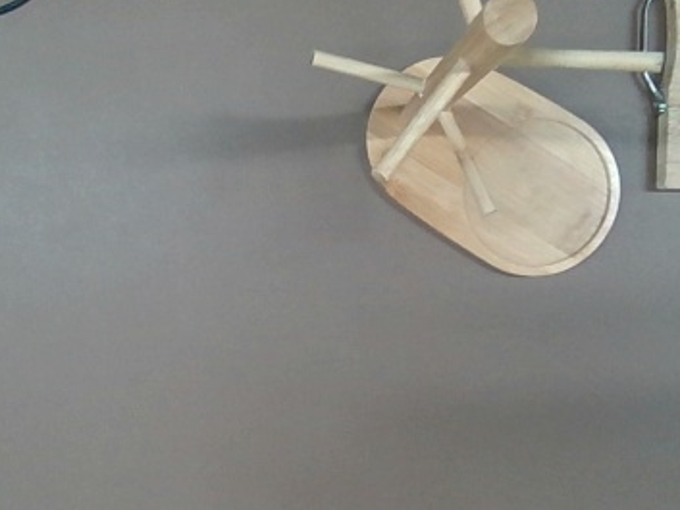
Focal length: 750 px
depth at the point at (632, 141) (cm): 64
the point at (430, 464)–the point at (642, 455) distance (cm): 18
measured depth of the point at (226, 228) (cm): 63
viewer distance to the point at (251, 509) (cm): 63
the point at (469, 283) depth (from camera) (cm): 64
